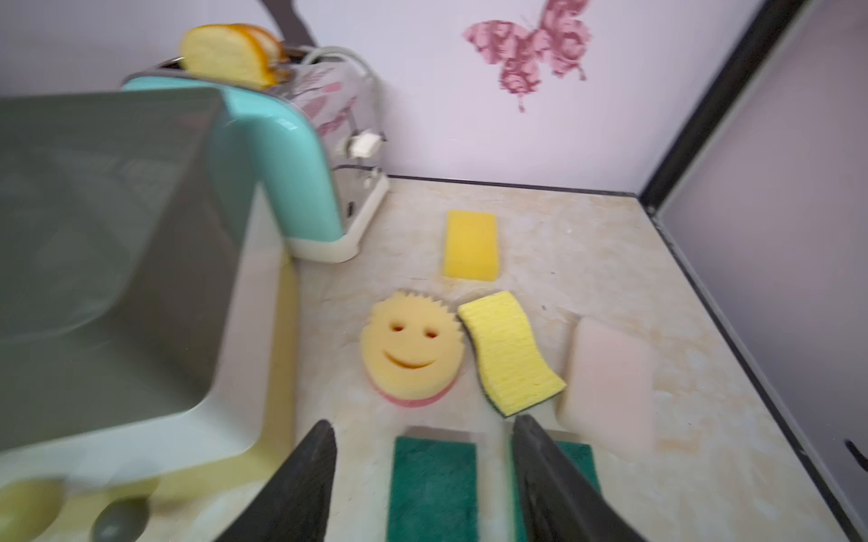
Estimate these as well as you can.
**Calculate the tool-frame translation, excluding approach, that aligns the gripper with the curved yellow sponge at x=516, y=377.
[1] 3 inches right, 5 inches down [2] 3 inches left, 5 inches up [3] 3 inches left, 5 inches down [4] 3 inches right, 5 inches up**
[1] 3 inches right, 5 inches down

